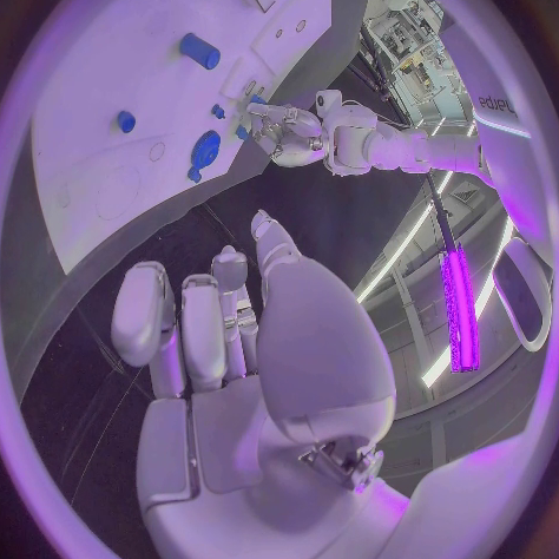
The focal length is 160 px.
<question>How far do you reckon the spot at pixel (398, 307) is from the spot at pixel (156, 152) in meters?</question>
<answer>3.317m</answer>
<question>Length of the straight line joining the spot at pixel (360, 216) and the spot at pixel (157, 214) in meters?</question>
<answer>1.351m</answer>
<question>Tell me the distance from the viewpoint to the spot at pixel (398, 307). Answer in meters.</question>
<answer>2.441m</answer>
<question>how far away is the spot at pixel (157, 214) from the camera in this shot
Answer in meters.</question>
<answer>0.230m</answer>
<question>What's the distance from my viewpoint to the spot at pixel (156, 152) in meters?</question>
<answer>0.137m</answer>
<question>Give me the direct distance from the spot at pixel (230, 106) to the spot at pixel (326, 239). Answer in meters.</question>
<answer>1.131m</answer>
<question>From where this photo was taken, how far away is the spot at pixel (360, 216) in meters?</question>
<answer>1.189m</answer>
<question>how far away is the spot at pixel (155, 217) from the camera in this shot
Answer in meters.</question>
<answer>0.230m</answer>
